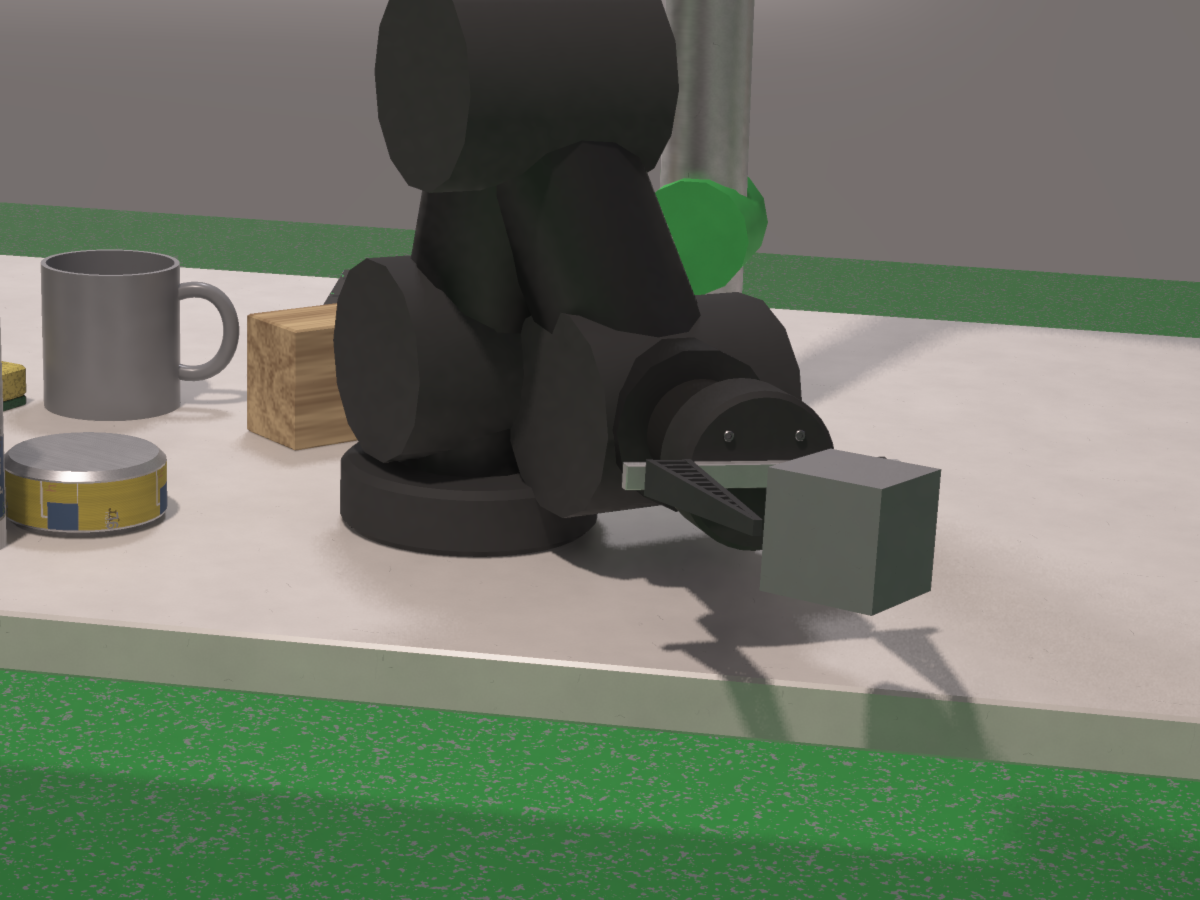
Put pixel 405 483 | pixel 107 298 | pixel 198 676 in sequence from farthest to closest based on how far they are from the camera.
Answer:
pixel 107 298 > pixel 405 483 > pixel 198 676

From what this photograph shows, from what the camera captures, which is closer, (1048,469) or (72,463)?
(72,463)

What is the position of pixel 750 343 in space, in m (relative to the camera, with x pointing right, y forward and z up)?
(0.075, 1.168, 0.053)

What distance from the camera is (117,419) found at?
1.417 m

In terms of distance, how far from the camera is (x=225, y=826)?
244.6 cm

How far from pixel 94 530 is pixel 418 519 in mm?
166

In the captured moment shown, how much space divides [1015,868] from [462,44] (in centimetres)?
156.1

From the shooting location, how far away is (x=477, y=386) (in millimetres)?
1177

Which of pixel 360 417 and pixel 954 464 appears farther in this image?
pixel 954 464

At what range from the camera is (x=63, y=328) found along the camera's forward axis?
140.7 centimetres

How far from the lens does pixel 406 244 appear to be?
5645mm

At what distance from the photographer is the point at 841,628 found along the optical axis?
111.1 centimetres

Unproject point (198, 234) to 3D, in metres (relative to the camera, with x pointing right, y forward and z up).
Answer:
(-0.972, 5.660, 0.522)

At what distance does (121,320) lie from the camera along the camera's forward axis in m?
1.402

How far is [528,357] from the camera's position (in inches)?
46.52

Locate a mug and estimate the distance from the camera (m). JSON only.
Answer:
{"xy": [121, 334], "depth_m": 1.404}

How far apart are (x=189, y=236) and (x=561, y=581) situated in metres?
4.610

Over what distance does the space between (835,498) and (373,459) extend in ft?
1.234

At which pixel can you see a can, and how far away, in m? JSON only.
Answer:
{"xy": [85, 484], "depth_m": 1.185}
